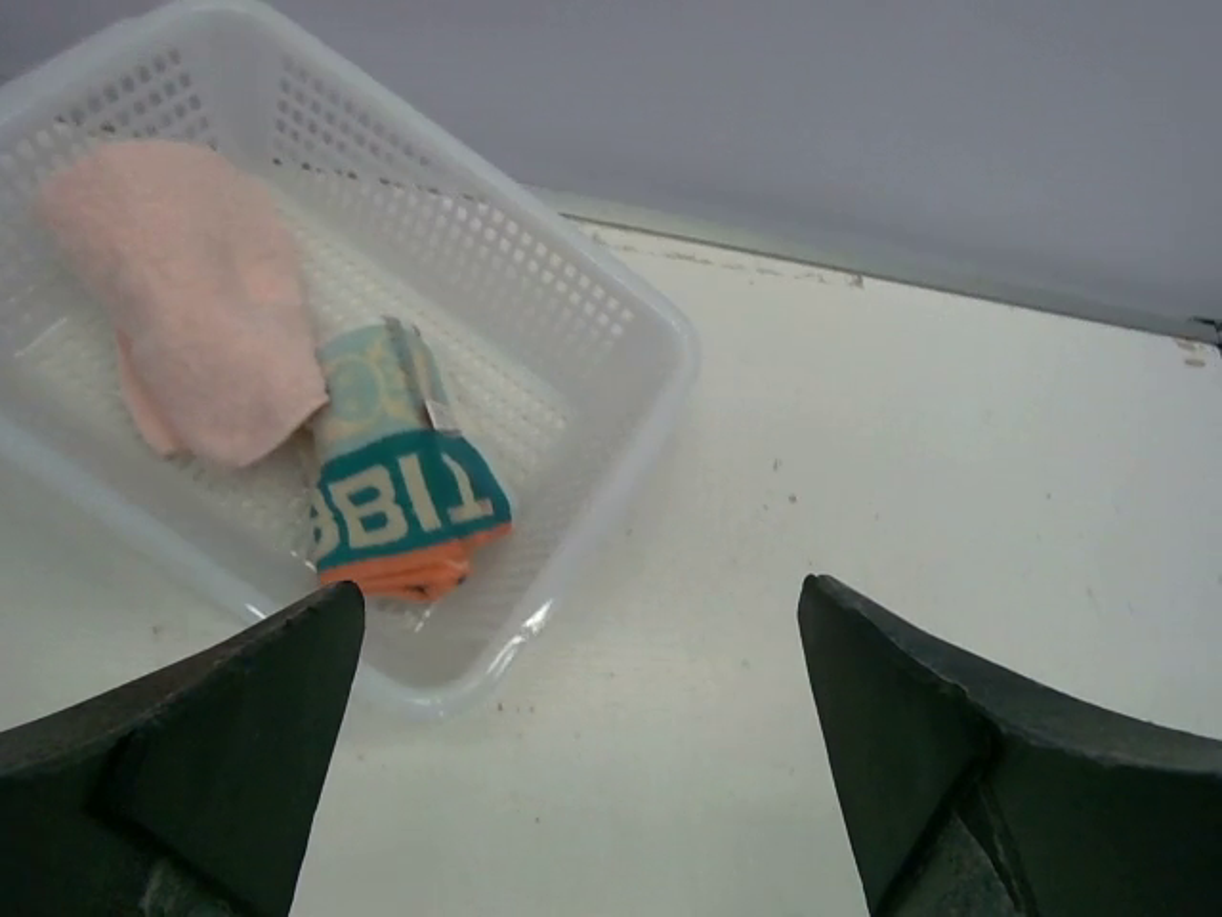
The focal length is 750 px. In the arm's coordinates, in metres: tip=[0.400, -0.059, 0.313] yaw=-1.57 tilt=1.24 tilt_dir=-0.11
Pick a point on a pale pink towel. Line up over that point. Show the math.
Pale pink towel: pixel (176, 237)
Going straight down, the gripper lands at: (464, 681)
Gap right in the picture ≈ -0.159 m
Gap up in the picture ≈ 0.215 m
Picture right, in the arm's axes = (cos(yaw), sin(yaw)) = (cos(-1.57), sin(-1.57)) = (0.001, -1.000)
Picture up, in the arm's axes = (-sin(yaw), cos(yaw)) = (1.000, 0.001)
Move = gap right × picture right + gap up × picture up = -0.159 × (0.001, -1.000) + 0.215 × (1.000, 0.001) = (0.215, 0.159) m
Target = tip + move = (0.400, -0.059) + (0.215, 0.159) = (0.615, 0.100) m
Length of the move = √(0.215² + 0.159²) = 0.267 m
Lined up already (within 0.02 m)? 0.267 ≥ 0.02, so no
